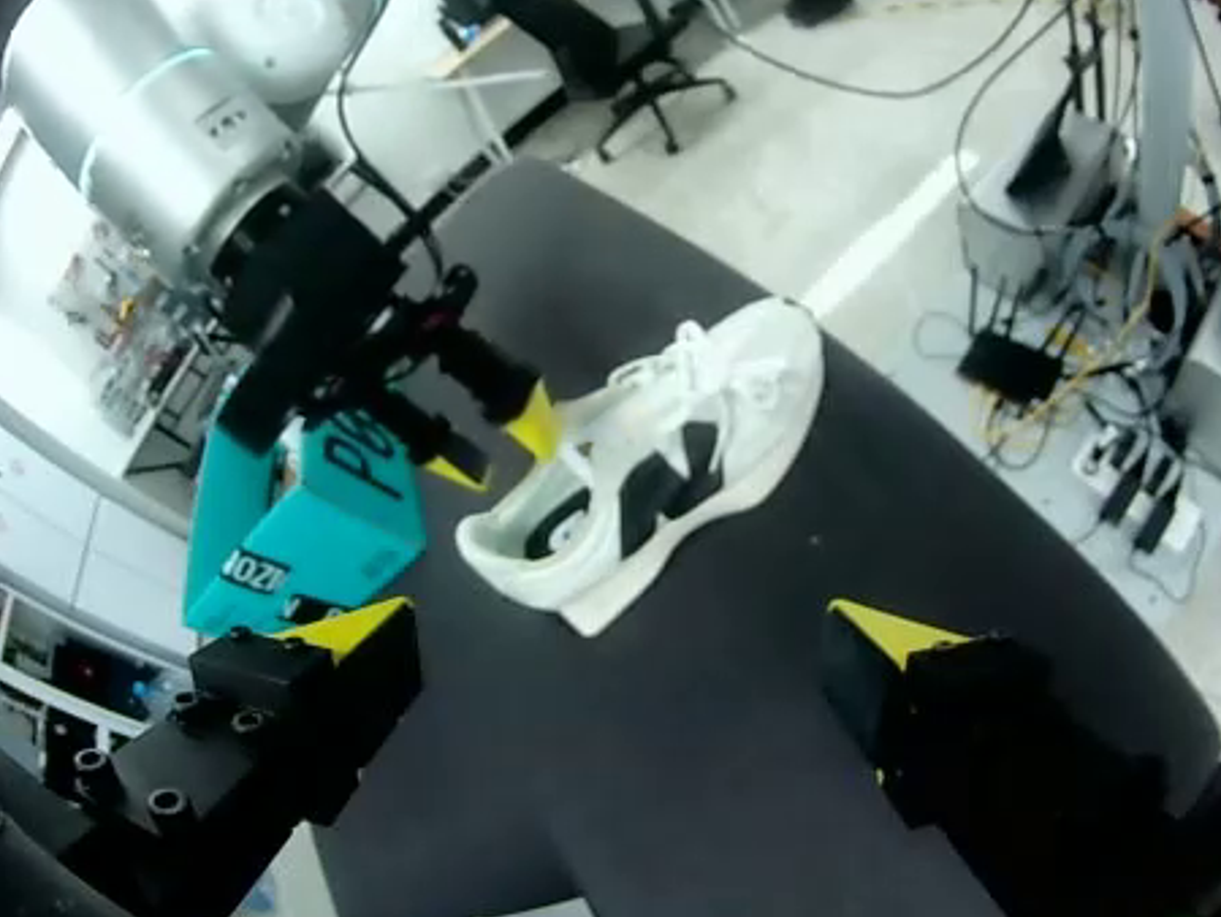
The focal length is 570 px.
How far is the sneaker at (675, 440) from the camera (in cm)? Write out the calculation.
Physical size ≈ 28.3 cm
Edges: (494, 589), (815, 326)
Apparent size = √((815 − 494)² + (589 − 326)²) = 415 px
Distance from the camera = focal length × physical size / apparent size = 570 × 28.3 / 415 = 38.9 cm
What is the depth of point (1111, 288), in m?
0.847
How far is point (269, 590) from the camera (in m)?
0.481
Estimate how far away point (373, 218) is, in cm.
296.4
